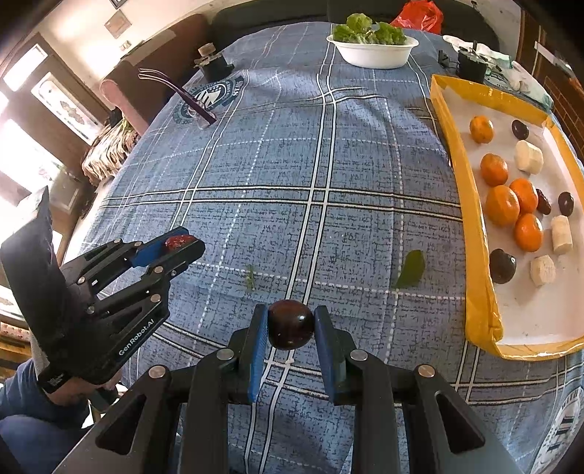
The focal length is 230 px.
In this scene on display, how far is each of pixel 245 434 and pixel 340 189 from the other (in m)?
0.234

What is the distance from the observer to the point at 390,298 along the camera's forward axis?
157 mm

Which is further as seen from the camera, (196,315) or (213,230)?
(213,230)

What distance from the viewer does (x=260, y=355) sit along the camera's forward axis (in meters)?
0.083

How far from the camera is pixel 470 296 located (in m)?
0.128

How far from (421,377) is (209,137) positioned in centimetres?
35.1

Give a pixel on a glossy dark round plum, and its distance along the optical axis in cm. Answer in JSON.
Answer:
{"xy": [291, 324], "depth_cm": 11.1}

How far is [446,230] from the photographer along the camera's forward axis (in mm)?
165

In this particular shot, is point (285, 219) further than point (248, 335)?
Yes

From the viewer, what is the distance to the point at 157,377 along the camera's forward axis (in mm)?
58

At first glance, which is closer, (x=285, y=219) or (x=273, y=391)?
(x=273, y=391)

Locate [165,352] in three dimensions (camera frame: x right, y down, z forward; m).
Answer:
(-0.124, 0.111, 0.175)

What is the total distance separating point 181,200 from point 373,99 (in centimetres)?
26.7

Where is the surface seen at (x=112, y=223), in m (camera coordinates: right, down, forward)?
(-0.289, -0.027, 0.281)

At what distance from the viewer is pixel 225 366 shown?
6.9cm

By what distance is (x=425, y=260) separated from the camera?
161mm

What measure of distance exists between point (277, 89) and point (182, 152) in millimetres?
179

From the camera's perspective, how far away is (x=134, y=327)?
0.338 ft
